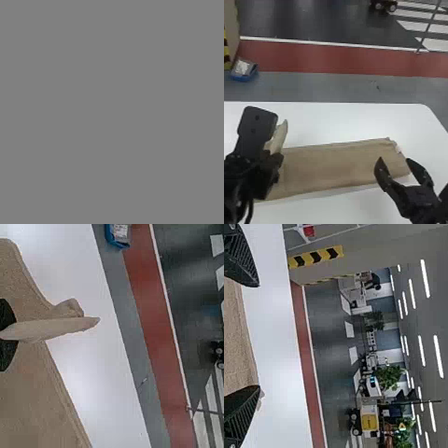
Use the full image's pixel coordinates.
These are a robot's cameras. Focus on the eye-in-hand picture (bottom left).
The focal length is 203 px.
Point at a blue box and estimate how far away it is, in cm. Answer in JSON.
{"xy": [115, 243], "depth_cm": 192.1}
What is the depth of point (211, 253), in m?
5.17
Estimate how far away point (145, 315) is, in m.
2.50
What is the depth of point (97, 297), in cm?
50.3
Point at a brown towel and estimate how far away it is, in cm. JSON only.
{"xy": [19, 401], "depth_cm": 33.3}
